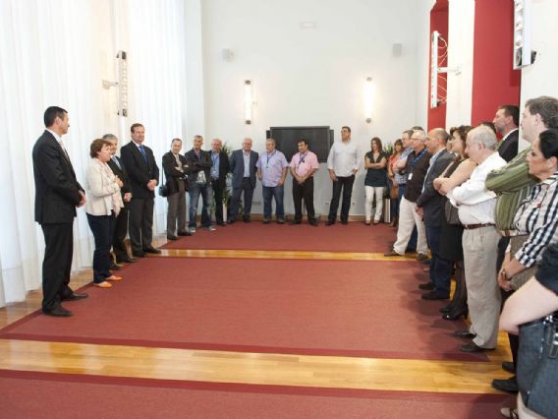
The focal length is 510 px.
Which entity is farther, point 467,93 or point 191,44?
point 191,44

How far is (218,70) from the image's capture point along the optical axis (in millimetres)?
10631

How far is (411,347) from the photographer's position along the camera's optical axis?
3.66 m

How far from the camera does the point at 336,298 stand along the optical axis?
481cm

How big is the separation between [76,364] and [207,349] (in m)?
0.88

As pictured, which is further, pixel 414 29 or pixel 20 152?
pixel 414 29

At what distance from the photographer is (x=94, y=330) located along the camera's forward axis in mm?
4079

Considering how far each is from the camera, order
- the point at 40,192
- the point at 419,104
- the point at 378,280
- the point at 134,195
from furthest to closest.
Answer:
1. the point at 419,104
2. the point at 134,195
3. the point at 378,280
4. the point at 40,192

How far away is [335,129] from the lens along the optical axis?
34.1ft

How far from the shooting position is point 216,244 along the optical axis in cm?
764

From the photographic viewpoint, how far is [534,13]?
3828 millimetres

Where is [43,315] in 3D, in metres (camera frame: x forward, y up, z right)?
(4.51, -0.93, -2.07)

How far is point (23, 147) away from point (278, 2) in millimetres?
6785

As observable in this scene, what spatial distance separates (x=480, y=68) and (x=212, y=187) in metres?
5.34

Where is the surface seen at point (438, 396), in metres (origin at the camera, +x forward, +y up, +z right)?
(2.91, -1.08, 0.92)

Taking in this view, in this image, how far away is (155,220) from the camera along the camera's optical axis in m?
8.38

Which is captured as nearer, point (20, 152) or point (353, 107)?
point (20, 152)

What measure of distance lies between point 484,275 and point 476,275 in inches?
2.0

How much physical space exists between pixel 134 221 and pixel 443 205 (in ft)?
13.0

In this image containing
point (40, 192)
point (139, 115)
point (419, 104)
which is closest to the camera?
point (40, 192)

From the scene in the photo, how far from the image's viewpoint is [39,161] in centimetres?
430

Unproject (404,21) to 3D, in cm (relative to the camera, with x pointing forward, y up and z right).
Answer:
(1008, 376, 251)

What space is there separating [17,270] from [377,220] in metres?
6.36
